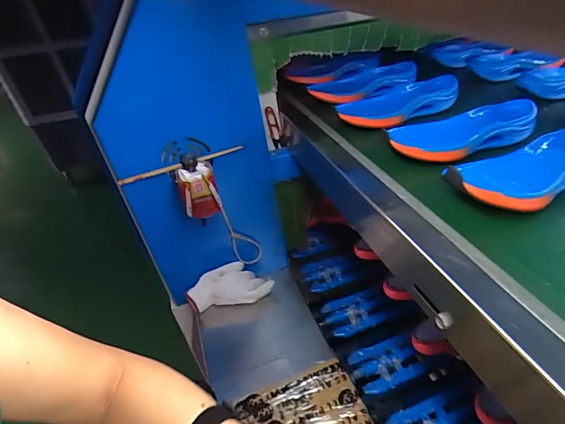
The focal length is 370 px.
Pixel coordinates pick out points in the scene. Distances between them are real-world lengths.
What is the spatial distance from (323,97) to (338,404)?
0.562 meters

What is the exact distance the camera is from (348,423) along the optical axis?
0.598 m

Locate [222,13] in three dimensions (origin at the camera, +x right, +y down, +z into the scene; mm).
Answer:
(-93, -310, 588)

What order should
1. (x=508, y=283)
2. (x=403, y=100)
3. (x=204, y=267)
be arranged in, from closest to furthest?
1. (x=508, y=283)
2. (x=403, y=100)
3. (x=204, y=267)

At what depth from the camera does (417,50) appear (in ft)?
2.536

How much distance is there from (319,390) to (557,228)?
0.472 metres

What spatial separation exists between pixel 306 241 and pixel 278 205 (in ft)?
0.745

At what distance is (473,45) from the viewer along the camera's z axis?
0.793 m

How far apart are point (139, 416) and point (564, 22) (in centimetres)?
109.7

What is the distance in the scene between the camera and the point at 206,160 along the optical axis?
70.1 centimetres

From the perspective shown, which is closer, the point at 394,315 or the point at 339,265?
the point at 394,315

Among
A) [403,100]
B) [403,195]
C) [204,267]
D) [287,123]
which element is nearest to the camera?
[403,195]

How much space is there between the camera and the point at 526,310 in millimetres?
296

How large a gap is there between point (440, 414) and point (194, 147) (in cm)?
64.8

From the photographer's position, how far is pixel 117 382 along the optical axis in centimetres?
33.8

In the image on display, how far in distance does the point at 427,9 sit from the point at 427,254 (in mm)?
525

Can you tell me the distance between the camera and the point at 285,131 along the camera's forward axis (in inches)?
30.05

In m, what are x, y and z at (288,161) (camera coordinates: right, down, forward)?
(0.014, -0.104, 0.762)

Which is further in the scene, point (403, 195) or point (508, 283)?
point (403, 195)

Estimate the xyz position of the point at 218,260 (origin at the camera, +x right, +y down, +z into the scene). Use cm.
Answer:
(-14.1, 10.8, 83.9)

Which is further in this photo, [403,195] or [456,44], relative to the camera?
[456,44]

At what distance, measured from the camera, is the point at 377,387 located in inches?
26.61

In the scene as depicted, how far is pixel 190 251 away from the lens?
0.805 meters
